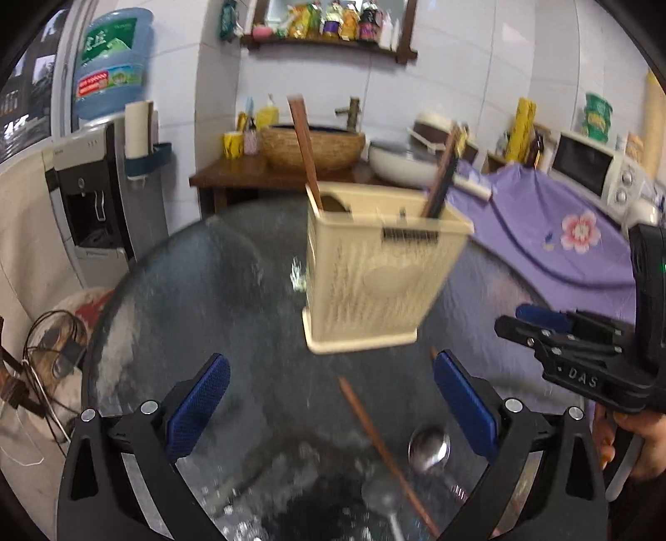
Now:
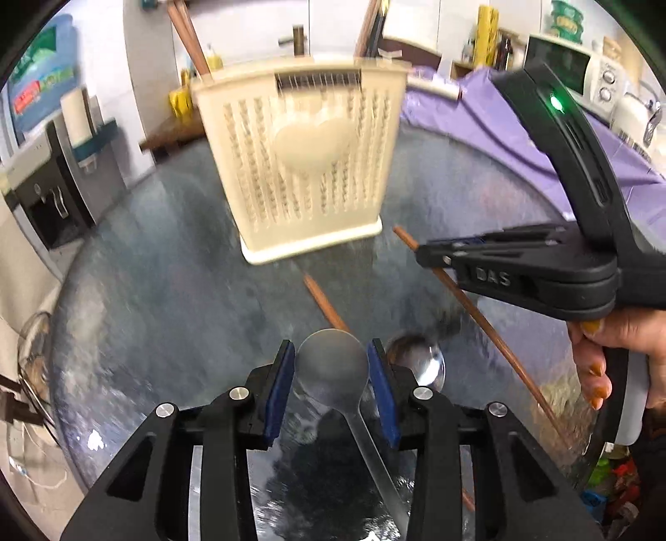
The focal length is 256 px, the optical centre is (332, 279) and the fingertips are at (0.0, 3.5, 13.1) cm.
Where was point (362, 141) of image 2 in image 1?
[423, 278]
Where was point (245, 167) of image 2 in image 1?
[337, 286]
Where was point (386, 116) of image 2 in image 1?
[445, 263]
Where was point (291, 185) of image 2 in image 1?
[364, 302]
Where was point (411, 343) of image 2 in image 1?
[432, 433]
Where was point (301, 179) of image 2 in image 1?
[373, 299]
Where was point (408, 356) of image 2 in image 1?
[428, 442]
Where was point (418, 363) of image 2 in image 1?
[433, 447]
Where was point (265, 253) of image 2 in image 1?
[325, 346]
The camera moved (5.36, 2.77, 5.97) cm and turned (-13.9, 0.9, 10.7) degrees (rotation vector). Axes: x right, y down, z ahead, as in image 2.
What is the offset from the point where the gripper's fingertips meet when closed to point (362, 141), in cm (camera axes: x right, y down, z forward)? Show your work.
Match in image 1: (423, 278)
Lens distortion: too large to triangulate
Depth ~ 15.9 cm
Right of the camera ~ 2.1 cm
Down from the camera ~ -9.6 cm
From the fingertips = (right, down, depth) - fingertips = (2.1, -9.6, 15.9) - (0.0, 3.5, 13.1) = (2.1, -13.1, 2.8) cm
Would closing now pinch that exact spot? no
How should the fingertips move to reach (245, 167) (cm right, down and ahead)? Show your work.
Match in image 1: (337, 286)
Lens distortion: too large to triangulate
Depth ~ 14.7 cm
Right of the camera ~ -5.6 cm
Down from the camera ~ -7.2 cm
From the fingertips = (right, down, depth) - fingertips = (-5.6, -7.2, 14.7) - (0.0, 3.5, 13.1) = (-5.6, -10.7, 1.6) cm
Would closing now pinch that exact spot? no
